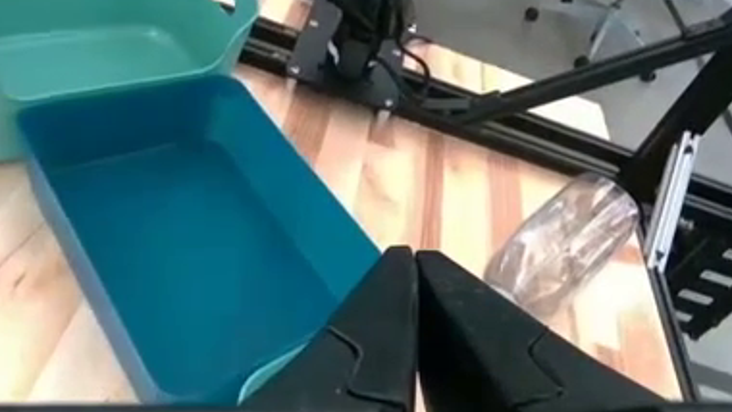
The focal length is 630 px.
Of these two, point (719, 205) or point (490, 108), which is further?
point (719, 205)

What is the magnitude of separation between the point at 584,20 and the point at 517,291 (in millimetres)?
2952

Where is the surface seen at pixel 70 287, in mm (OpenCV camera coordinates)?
(-207, 57, 438)

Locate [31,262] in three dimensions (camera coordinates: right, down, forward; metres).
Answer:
(-0.237, 0.040, 0.441)

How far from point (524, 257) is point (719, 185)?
41.2 centimetres

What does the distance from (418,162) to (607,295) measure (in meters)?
0.23

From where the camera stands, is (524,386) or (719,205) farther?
(719,205)

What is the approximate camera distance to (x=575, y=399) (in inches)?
2.32

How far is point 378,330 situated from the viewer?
7.4 cm

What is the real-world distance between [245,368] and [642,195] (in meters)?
0.51

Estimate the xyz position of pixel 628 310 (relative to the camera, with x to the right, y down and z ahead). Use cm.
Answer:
(25.3, 10.0, 60.7)

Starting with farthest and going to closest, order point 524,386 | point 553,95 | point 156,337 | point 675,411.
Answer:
point 553,95 > point 156,337 > point 524,386 > point 675,411

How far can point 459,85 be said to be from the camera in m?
0.78

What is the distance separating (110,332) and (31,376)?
5.4cm

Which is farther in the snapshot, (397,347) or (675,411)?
(397,347)

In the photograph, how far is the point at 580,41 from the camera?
2.92m

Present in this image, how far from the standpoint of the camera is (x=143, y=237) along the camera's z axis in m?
0.48

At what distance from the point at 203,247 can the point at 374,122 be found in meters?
0.26

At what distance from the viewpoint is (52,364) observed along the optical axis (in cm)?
40.0

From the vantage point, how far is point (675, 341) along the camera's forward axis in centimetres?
59.8

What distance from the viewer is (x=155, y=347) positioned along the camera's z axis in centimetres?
43.0

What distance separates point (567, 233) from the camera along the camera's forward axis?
1.818 feet

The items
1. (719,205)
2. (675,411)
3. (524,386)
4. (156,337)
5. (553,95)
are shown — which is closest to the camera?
(675,411)
